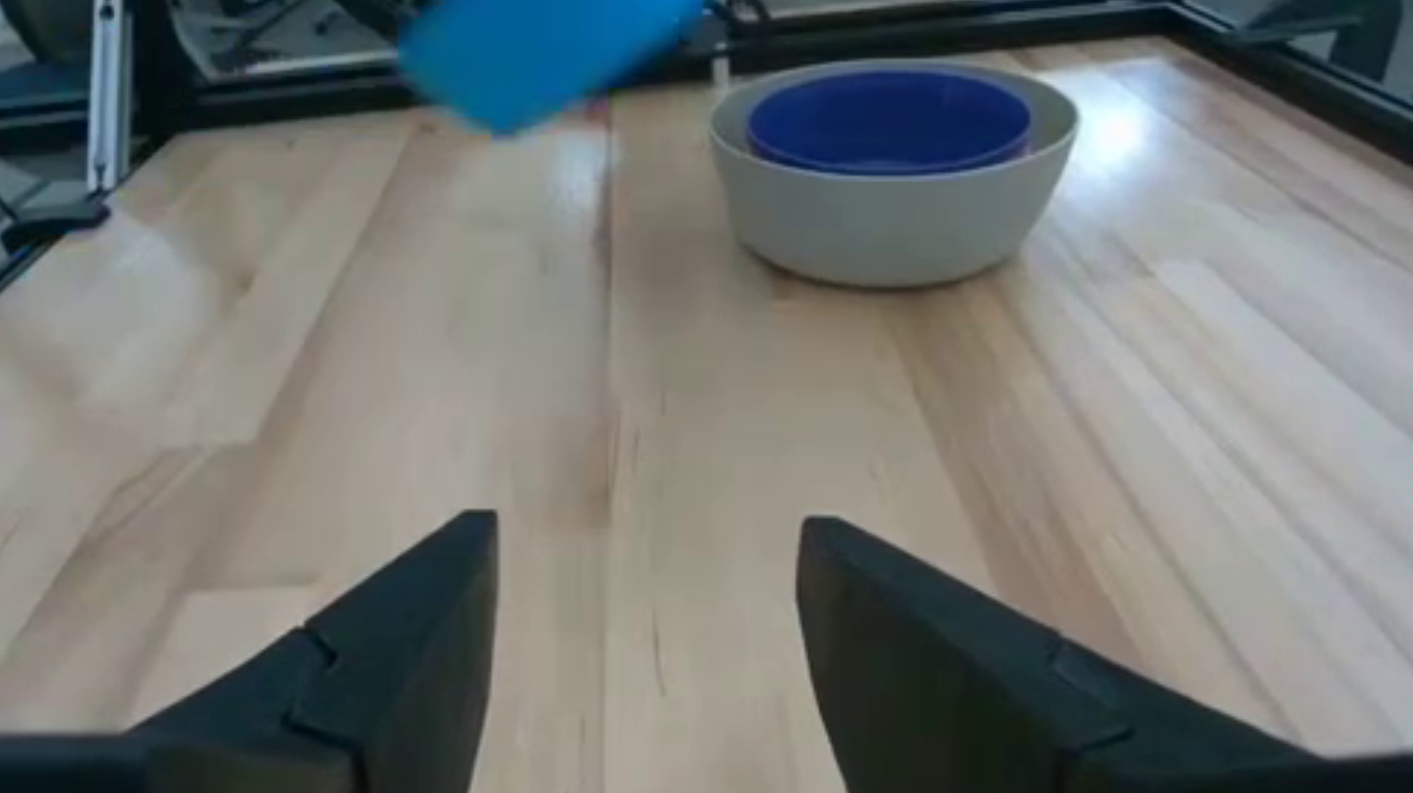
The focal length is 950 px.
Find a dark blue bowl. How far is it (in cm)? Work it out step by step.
Pixel: (887, 121)
Edges: (750, 122), (1028, 122)
Span in pixels = 1028 - 750 = 278 px
Physical span ~ 12.8 cm
Distance from the camera = focal length * physical span / span in pixels = 950 * 12.8 / 278 = 43.7 cm
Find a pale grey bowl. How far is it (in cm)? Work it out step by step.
Pixel: (882, 232)
Edges: (718, 172), (1060, 172)
Span in pixels = 1060 - 718 = 342 px
Physical span ~ 14.3 cm
Distance from the camera = focal length * physical span / span in pixels = 950 * 14.3 / 342 = 39.7 cm
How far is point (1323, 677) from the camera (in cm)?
25.6
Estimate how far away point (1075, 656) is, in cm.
7.1
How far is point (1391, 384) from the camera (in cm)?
34.8
